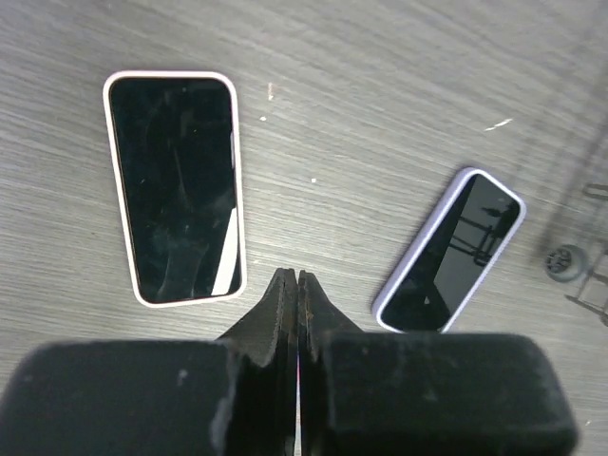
Query: Judging from the image, how far is the surface at (554, 245) from the surface at (480, 195)?
A. 24.5in B. 4.7in C. 8.1in D. 14.1in
Result: B. 4.7in
Query: Of the surface at (72, 179) and the surface at (436, 314), which sits deeper in the scene?
A. the surface at (72, 179) B. the surface at (436, 314)
Result: B. the surface at (436, 314)
Query: Report the depth value at the surface at (554, 245).
A. 53.4in B. 13.9in C. 27.2in
Result: B. 13.9in
Query: How far from the camera would you say the surface at (546, 316) is?
A. 9.2in B. 3.5in C. 15.0in D. 5.7in
Result: C. 15.0in
